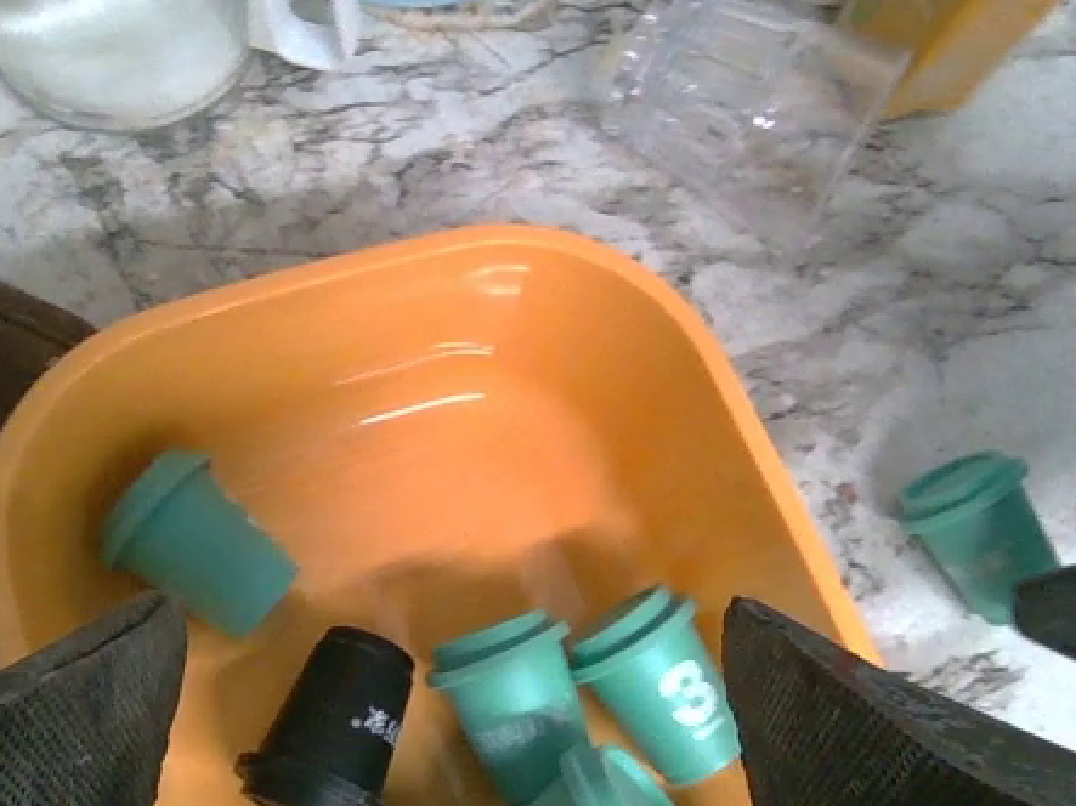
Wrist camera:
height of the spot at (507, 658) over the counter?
About 3.5 cm
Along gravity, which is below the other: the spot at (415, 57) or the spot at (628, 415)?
The spot at (415, 57)
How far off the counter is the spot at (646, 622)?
About 3.3 cm
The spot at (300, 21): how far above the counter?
About 2.5 cm
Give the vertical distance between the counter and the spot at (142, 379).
About 5.0 cm
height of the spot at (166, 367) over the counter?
About 5.0 cm
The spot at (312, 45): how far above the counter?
About 1.9 cm
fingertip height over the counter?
About 10.1 cm
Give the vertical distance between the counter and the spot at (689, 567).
About 2.4 cm
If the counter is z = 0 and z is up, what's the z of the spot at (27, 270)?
About 0.0 cm
